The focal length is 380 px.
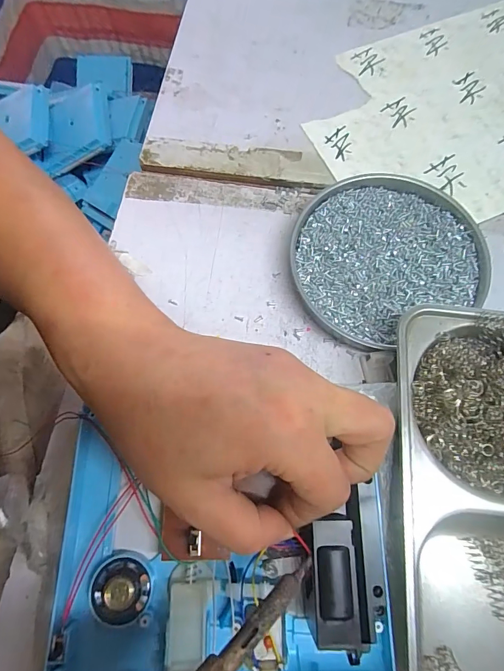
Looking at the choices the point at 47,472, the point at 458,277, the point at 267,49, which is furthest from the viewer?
the point at 267,49

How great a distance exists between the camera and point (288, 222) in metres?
0.30

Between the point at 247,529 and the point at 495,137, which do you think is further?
the point at 495,137

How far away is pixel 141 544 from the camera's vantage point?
8.16 inches

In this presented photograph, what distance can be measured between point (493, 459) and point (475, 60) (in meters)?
0.36

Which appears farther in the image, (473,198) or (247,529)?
(473,198)

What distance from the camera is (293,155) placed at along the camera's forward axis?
0.32 meters

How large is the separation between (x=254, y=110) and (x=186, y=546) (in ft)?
1.10

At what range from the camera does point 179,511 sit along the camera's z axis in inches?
6.13

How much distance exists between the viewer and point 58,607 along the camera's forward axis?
0.19 m

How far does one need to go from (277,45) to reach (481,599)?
0.47m

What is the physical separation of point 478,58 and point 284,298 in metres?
0.31

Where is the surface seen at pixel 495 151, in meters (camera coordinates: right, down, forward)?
(0.204, -0.154, 0.314)

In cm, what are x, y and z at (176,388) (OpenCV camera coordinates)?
(-3.0, 2.1, 15.1)

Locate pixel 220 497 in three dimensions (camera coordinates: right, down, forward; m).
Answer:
(-0.013, 0.066, 0.156)

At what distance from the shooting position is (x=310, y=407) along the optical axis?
0.500 ft

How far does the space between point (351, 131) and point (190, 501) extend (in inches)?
12.45

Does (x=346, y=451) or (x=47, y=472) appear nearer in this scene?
(x=346, y=451)

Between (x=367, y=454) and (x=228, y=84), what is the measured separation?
339 millimetres

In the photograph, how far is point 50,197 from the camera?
225mm

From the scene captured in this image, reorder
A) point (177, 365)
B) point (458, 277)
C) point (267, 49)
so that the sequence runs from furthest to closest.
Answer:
1. point (267, 49)
2. point (458, 277)
3. point (177, 365)

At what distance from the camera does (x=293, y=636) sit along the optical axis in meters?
0.19

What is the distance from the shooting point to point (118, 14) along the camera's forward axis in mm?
936
